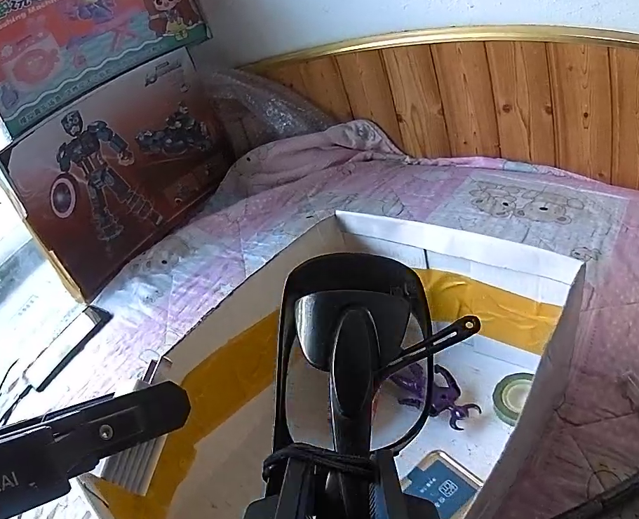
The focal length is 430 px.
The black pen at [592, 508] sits 20.3 cm from the camera.
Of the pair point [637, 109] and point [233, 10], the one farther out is point [233, 10].
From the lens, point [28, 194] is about 60.0 cm away.
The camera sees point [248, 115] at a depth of 84.2 cm.
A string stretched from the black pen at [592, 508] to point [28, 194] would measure 82.1 cm.
